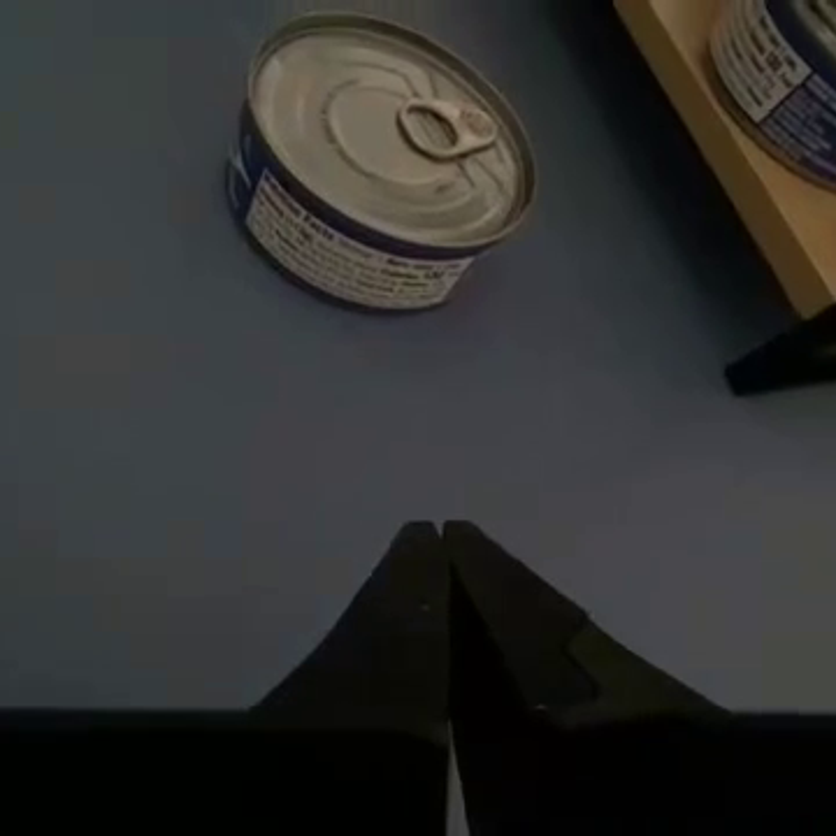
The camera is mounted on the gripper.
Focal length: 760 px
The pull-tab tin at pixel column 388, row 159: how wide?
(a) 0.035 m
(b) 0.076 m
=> b
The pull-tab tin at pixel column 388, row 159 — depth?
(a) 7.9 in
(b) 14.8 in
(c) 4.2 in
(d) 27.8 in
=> a
